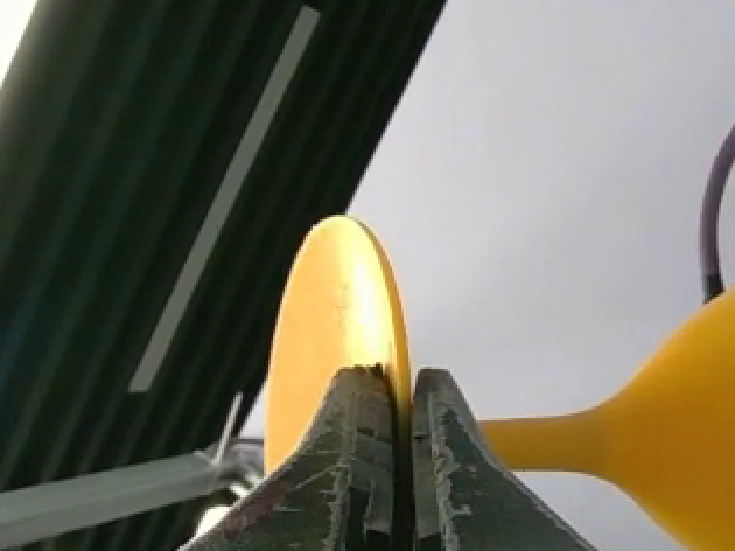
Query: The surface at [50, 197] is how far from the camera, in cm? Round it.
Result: 219 cm
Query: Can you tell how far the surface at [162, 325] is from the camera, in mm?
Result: 2692 mm
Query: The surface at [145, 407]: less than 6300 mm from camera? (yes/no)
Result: Yes
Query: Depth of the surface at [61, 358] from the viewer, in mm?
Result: 2458 mm
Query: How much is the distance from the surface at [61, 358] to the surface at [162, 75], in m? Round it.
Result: 0.72 m
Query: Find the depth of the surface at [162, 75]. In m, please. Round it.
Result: 2.27 m
